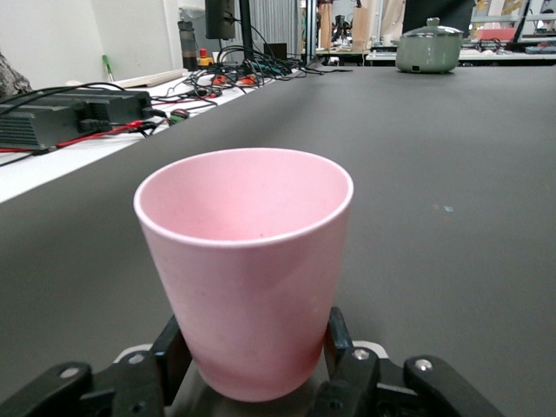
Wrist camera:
Question: What's the minimum gripper opening that fits around the pink cup? Measure in mm.
Answer: 59 millimetres.

Question: From the image, estimate how long the pink cup really is. Measure in mm.
Answer: 98 millimetres.

